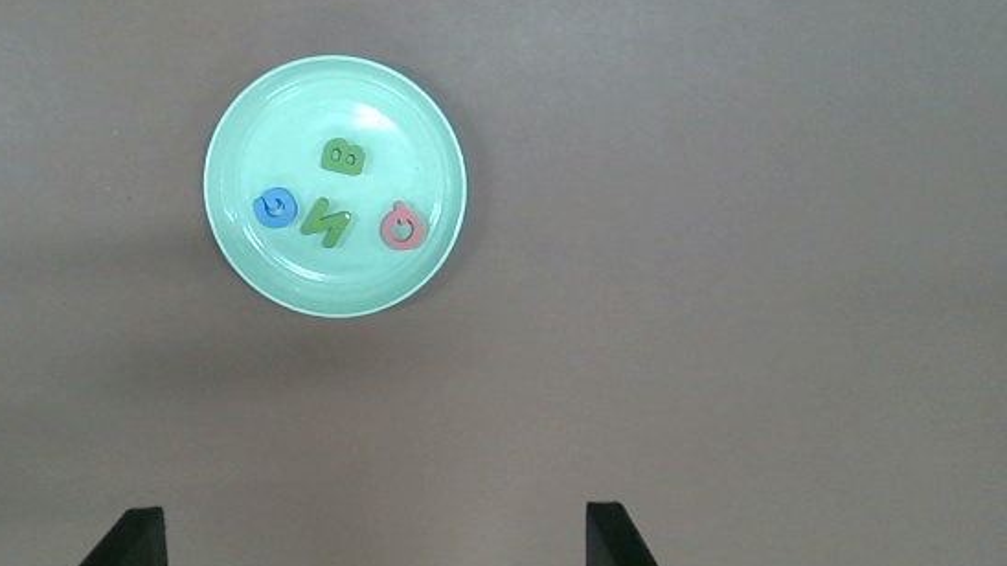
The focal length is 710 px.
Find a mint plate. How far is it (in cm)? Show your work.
Location: (337, 274)
Edge pixels: (241, 92), (428, 279)
Apparent span = √((428 − 241)² + (279 − 92)²) = 264 px
Real span ≈ 19.8 cm
Distance from the camera = focal length × real span / apparent span = 710 × 19.8 / 264 = 53.2 cm
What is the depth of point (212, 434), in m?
0.602
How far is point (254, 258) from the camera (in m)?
0.557
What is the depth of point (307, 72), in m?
0.531
